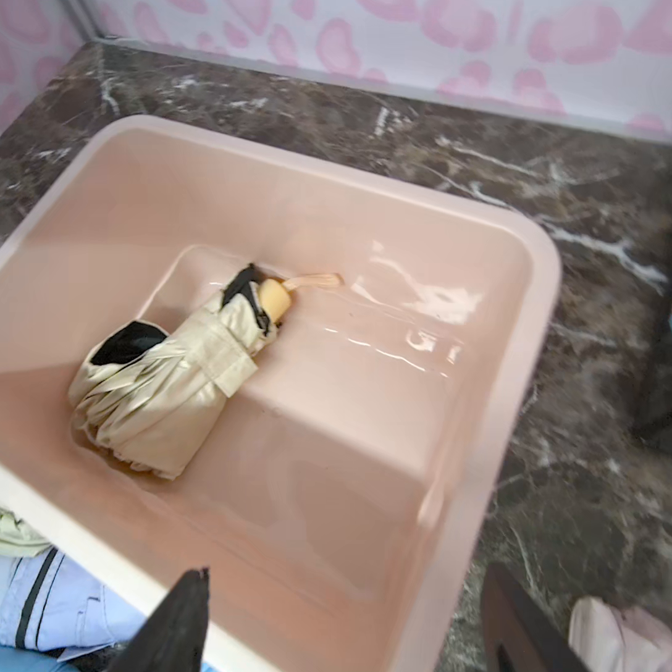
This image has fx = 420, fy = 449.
### In the photo, does the beige umbrella near column 154, row 383 appear to the left of the hand?
yep

### How far ahead of your fingertips is the beige umbrella near column 154, row 383, counting only the way the gripper faces in inches? Reply in plain English.
6.9 inches forward.

